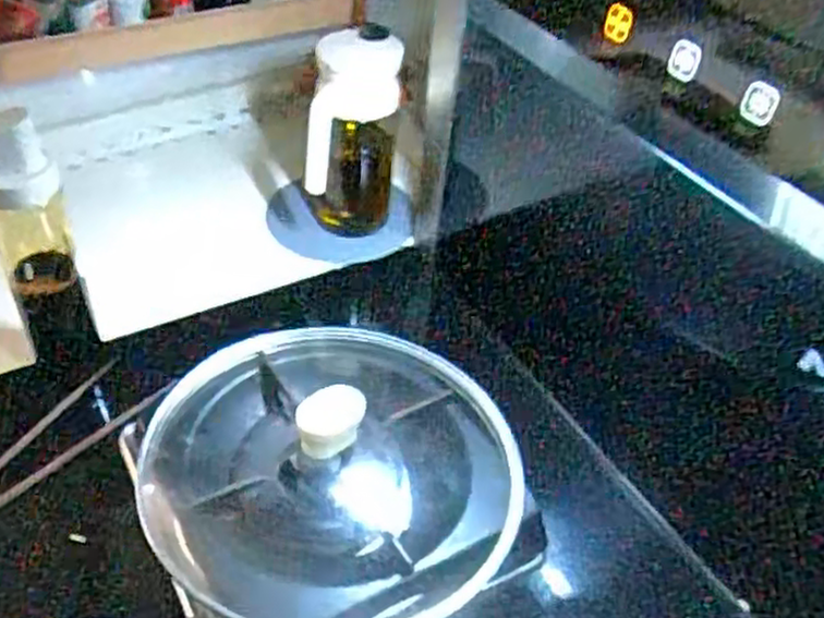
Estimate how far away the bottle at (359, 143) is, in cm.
82.1
